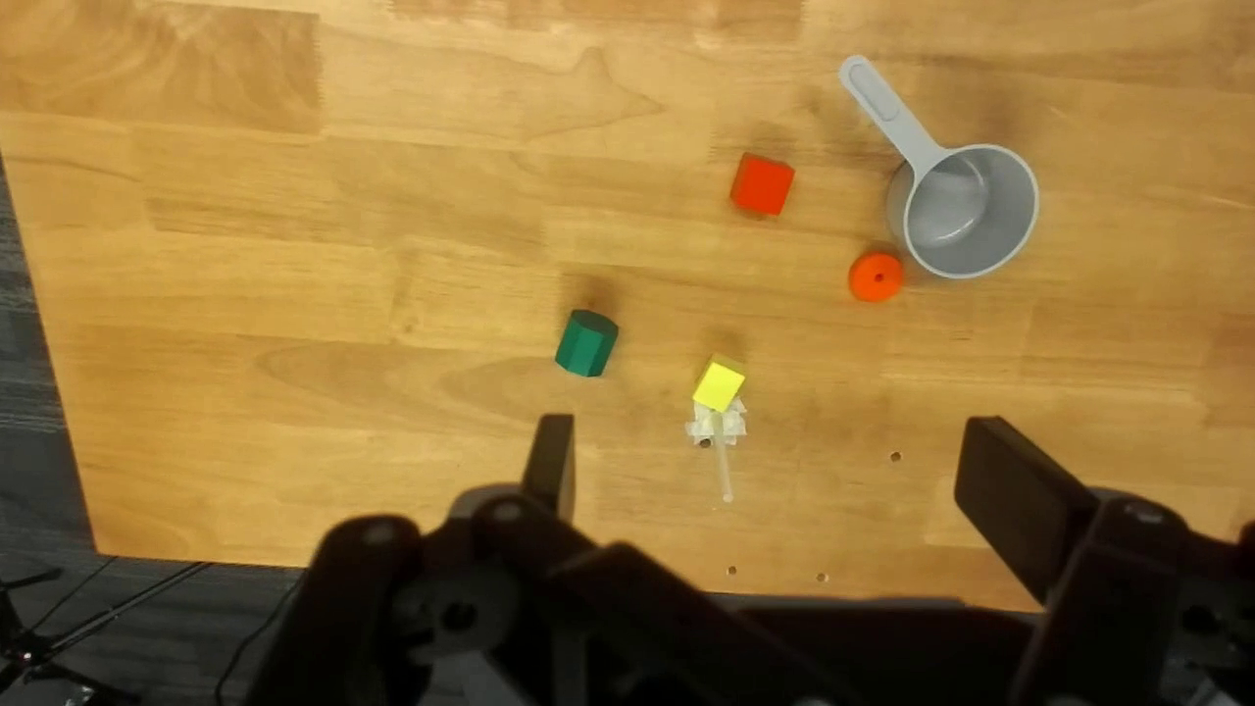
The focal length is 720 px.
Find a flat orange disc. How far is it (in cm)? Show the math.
Position in the image: (875, 277)
Endpoints: (847, 275), (904, 275)
Size in the image = 904 - 847 = 57 px
Physical size: about 4.1 cm
Depth = focal length * physical size / size in the image = 720 * 4.1 / 57 = 51.8 cm
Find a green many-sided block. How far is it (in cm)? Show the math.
Position in the image: (586, 343)
Endpoints: (576, 375), (597, 312)
Size in the image = sqrt((597 - 576)^2 + (375 - 312)^2) = 66 px
Physical size: about 4.9 cm
Depth = focal length * physical size / size in the image = 720 * 4.9 / 66 = 53.5 cm
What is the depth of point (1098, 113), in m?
0.50
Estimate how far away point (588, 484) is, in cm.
60.8
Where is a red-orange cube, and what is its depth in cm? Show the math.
Position in the image: (761, 184)
Endpoints: (752, 215), (769, 159)
Size in the image = sqrt((769 - 752)^2 + (215 - 159)^2) = 59 px
Physical size: about 3.8 cm
Depth = focal length * physical size / size in the image = 720 * 3.8 / 59 = 46.4 cm
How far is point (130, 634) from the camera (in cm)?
155.6
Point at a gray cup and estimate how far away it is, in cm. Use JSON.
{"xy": [1007, 202], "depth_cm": 48.9}
